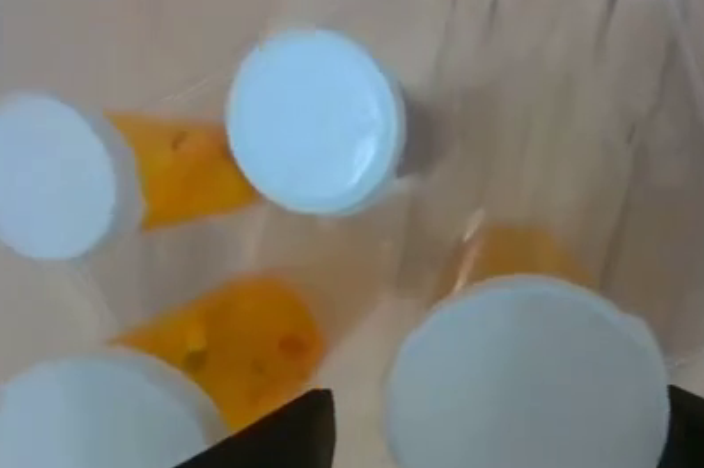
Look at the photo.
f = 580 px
> Is the breadth of the round white cap located at (x=316, y=109) smaller than 50 mm?
Yep.
> What distance separates the pale round cap located at (x=52, y=167) from the round white cap located at (x=316, y=109)?
42 mm.
> Along the viewing direction, how far away is the round white cap located at (x=316, y=109)?
79 mm.
